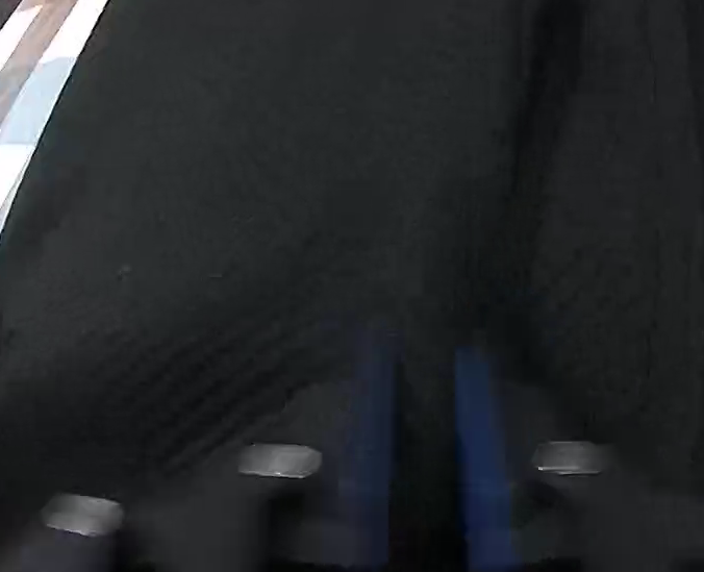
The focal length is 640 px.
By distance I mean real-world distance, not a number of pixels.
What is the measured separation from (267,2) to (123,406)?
175 millimetres

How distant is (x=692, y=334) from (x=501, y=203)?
61 mm

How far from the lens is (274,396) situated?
18.1 centimetres

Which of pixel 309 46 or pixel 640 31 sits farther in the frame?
pixel 309 46

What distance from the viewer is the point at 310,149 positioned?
20.7 cm

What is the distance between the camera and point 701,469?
131mm

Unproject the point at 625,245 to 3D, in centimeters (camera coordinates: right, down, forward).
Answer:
(7.0, -0.9, 15.4)

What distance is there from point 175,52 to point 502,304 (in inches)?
7.71

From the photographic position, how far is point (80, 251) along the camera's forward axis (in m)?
0.247

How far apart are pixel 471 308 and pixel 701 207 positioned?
0.068 m

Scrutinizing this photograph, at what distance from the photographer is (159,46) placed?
0.918ft

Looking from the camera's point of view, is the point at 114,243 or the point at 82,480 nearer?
the point at 82,480

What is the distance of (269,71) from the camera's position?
23.4cm

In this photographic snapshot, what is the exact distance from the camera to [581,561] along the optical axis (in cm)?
6.5

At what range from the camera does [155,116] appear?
0.846 ft

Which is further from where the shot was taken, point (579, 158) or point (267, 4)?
point (267, 4)

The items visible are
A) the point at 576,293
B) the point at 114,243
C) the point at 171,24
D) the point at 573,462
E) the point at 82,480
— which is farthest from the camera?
the point at 171,24

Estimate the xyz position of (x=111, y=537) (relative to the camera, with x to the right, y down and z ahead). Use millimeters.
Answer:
(-29, 31, 70)

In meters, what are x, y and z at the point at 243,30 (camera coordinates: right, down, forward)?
(-0.048, -0.106, 0.254)

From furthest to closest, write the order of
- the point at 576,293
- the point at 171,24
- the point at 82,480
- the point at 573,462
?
1. the point at 171,24
2. the point at 82,480
3. the point at 576,293
4. the point at 573,462

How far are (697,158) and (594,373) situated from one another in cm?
6.7

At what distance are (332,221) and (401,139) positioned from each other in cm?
3.3

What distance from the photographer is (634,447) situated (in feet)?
0.448
